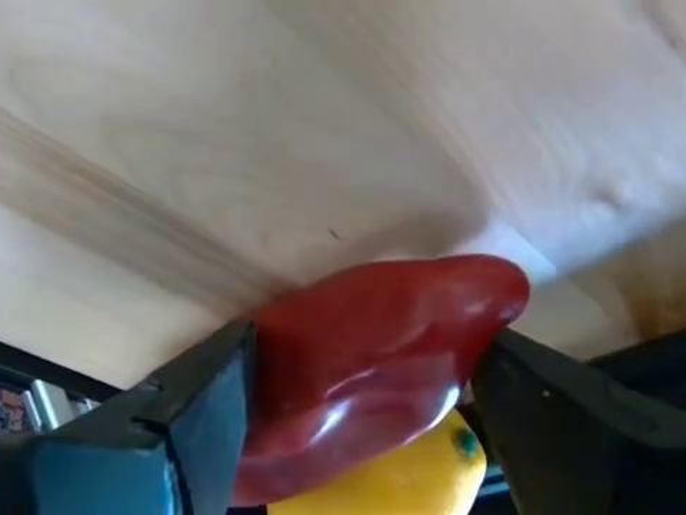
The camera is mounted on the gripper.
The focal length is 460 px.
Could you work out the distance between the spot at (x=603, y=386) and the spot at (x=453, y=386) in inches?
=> I get 1.3in.
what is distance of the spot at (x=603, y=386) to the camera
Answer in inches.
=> Maybe 2.7in.
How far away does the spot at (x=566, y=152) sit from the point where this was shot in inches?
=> That's 3.1in.
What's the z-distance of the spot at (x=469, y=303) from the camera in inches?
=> The depth is 3.5in.
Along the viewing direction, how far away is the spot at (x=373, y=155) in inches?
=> Around 3.2in.
